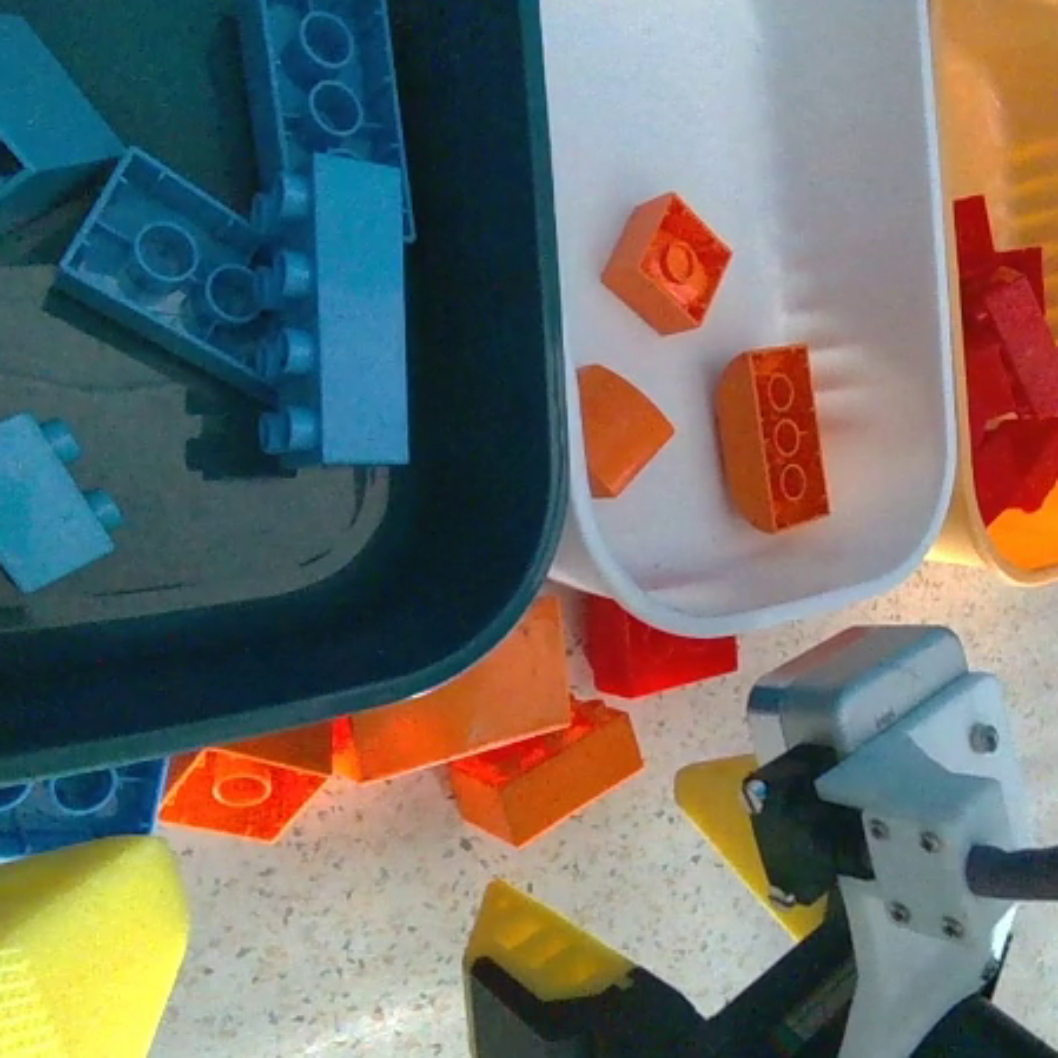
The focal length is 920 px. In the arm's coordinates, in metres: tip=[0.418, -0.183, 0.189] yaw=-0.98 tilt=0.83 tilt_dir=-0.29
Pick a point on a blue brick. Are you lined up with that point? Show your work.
Blue brick: at (41, 524)
Going straight down, the gripper lands at: (279, 736)
Gap right in the image ≈ -0.036 m
Gap up in the image ≈ 0.041 m
Image right, in the arm's axes = (cos(yaw), sin(yaw)) = (cos(-0.98), sin(-0.98)) = (0.557, -0.830)
Image up, in the arm's axes = (-sin(yaw), cos(yaw)) = (0.830, 0.557)
Move = gap right × image right + gap up × image up = -0.036 × (0.557, -0.830) + 0.041 × (0.830, 0.557) = (0.014, 0.053) m
Target = tip + move = (0.418, -0.183) + (0.014, 0.053) = (0.432, -0.130) m
Length of the move = √(0.014² + 0.053²) = 0.055 m
Lined up (within 0.02 m)? 0.055 ≥ 0.02, so no
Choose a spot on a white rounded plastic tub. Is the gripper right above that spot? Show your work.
White rounded plastic tub: at (774, 107)
Going straight down, the gripper lands at: (279, 736)
Gap right in the image ≈ 0.196 m
Gap up in the image ≈ 0.204 m
Image right, in the arm's axes = (cos(yaw), sin(yaw)) = (cos(-0.98), sin(-0.98)) = (0.557, -0.830)
Image up, in the arm's axes = (-sin(yaw), cos(yaw)) = (0.830, 0.557)
Move = gap right × image right + gap up × image up = 0.196 × (0.557, -0.830) + 0.204 × (0.830, 0.557) = (0.278, -0.049) m
Target = tip + move = (0.418, -0.183) + (0.278, -0.049) = (0.696, -0.232) m
Length of the move = √(0.278² + (-0.049)²) = 0.282 m
Lined up (within 0.02 m)? 0.282 ≥ 0.02, so no
